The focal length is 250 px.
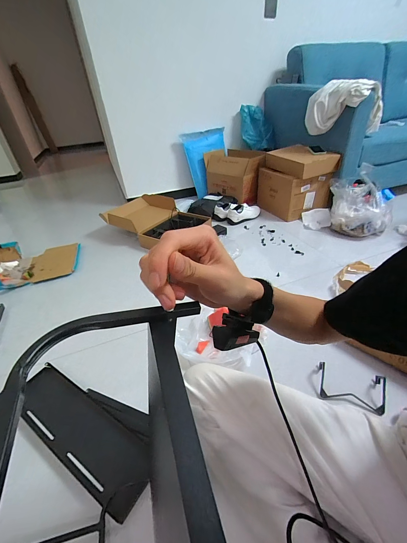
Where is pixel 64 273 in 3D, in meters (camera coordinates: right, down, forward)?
(-0.693, 0.012, 1.231)

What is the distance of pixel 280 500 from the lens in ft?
1.453

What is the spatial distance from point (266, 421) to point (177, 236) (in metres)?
0.461

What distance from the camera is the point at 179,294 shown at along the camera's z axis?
0.224 meters

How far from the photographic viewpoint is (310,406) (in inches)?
20.15

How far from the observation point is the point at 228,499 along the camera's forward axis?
1.529 feet

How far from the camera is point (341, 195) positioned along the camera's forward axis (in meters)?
1.428

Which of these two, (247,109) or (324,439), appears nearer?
(324,439)

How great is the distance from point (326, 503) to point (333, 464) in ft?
0.186

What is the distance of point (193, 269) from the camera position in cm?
21.7

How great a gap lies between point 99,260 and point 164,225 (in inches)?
17.46

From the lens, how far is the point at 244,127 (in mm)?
1900

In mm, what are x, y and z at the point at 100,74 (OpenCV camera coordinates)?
(-674, -1287, 1610)

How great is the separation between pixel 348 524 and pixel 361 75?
2.696 m

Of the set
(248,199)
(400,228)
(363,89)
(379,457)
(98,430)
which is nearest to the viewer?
(379,457)

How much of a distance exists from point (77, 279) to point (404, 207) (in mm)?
2345

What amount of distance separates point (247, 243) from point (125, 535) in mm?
1157

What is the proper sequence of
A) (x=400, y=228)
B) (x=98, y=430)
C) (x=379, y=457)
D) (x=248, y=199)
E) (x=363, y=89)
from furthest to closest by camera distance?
(x=248, y=199) → (x=400, y=228) → (x=363, y=89) → (x=98, y=430) → (x=379, y=457)

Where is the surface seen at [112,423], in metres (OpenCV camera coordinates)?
(-0.238, 0.398, 0.645)

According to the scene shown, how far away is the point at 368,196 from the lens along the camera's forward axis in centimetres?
132.2

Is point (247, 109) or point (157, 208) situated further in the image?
point (247, 109)

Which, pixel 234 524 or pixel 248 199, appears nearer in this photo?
pixel 234 524

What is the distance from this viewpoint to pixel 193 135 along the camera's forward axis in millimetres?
1833
